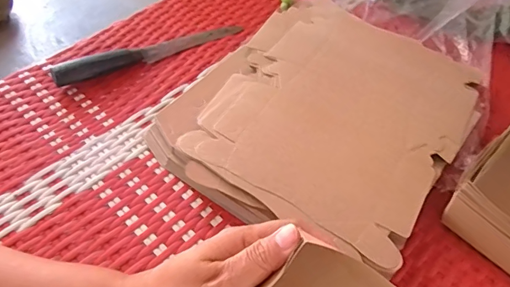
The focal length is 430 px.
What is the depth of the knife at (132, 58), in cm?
52.1
